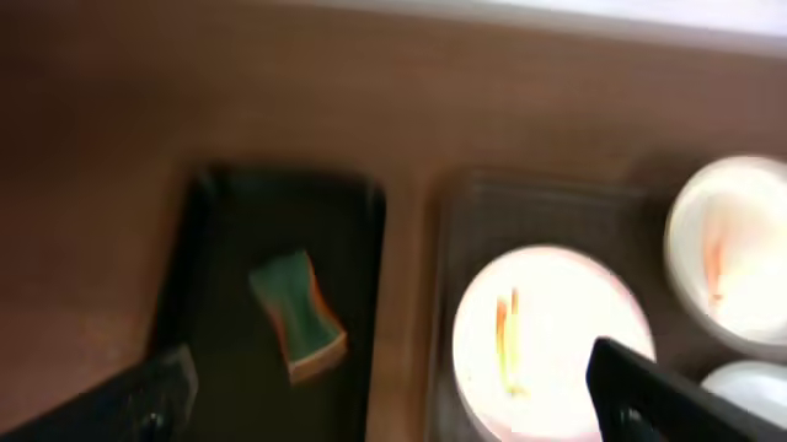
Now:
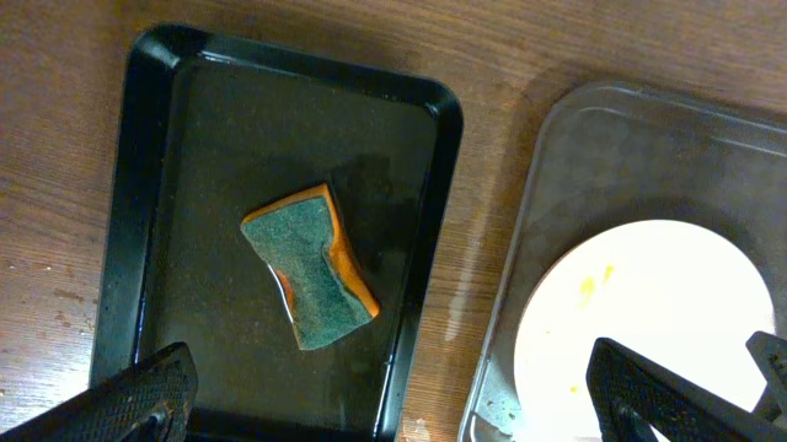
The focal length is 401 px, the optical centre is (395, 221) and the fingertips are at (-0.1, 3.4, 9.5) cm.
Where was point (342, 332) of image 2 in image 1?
[320, 347]
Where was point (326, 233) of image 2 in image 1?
[306, 277]
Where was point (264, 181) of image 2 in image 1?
[265, 252]
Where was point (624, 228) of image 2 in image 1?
[512, 256]
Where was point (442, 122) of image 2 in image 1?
[374, 203]
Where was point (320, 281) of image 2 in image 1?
[303, 313]
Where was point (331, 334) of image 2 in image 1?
[312, 349]
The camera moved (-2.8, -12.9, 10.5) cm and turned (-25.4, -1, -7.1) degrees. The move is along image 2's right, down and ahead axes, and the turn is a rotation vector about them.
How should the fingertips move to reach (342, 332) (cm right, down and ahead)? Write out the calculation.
Match in image 1: (320, 347)
Lens distortion: small
With the camera's turn undone = (320, 347) rotated by (25.4, 1, 7.1) degrees = (326, 156)
Disparity in y = 156 - 332 = -176 px
Pixels from centre = 156 - 221 = -65 px
Depth = (focal length × move down - pixels from centre × move ahead) / disparity = (401 × (-12.9) - (-65) × 10.5) / (-176) = (-5172.9 - (-682.5)) / (-176) = -4490.4 / (-176) = 25.5 cm
Right of the camera = (x - centre x) × depth / focal length = (342 - 395) × 25.5 / 401 = -3.4 cm
Down from the camera = (y - centre y) × depth / focal length = (332 - 221) × 25.5 / 401 = 7.1 cm
Offset = (right, down, depth) - fingertips = (-3.4, 7.1, 25.5) - (-0.1, 3.4, 9.5) = (-3.3, 3.7, 16.0) cm
If I closed now, would that point be between the fingertips? no
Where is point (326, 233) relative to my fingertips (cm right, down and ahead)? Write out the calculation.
Match in image 1: (306, 277)
Lens distortion: small
With the camera's turn undone = (306, 277) rotated by (25.4, 1, 7.1) degrees = (315, 84)
Disparity in y = 84 - 233 = -149 px
Pixels from centre = 84 - 221 = -137 px
Depth = (focal length × move down - pixels from centre × move ahead) / disparity = (401 × (-12.9) - (-137) × 10.5) / (-149) = (-5172.9 - (-1438.5)) / (-149) = -3734.4 / (-149) = 25.1 cm
Right of the camera = (x - centre x) × depth / focal length = (326 - 395) × 25.1 / 401 = -4.3 cm
Down from the camera = (y - centre y) × depth / focal length = (233 - 221) × 25.1 / 401 = 0.8 cm
Offset = (right, down, depth) - fingertips = (-4.3, 0.8, 25.1) - (-0.1, 3.4, 9.5) = (-4.2, -2.6, 15.6) cm
If I closed now, would that point be between the fingertips? no
